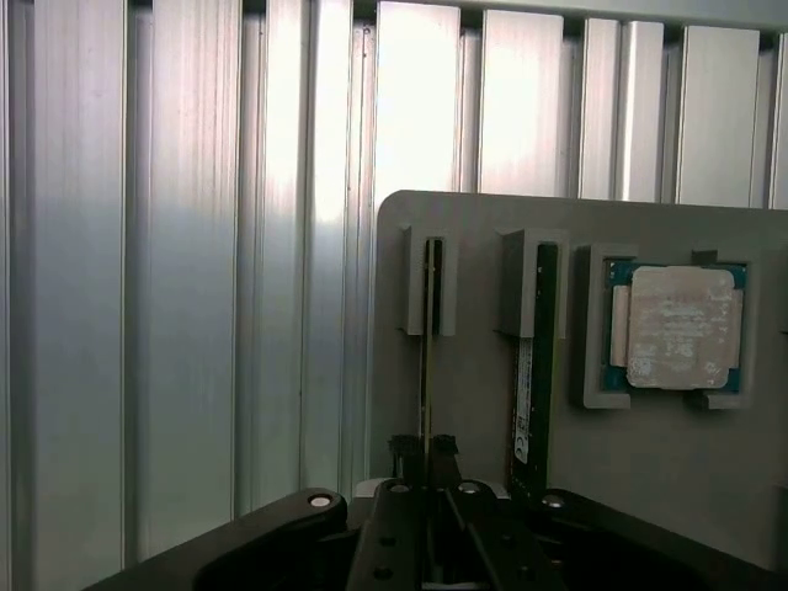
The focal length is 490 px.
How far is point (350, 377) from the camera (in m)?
0.182
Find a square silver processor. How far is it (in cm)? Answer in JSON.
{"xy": [685, 308], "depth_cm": 16.8}
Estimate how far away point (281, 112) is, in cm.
17.7
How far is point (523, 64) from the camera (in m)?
0.183
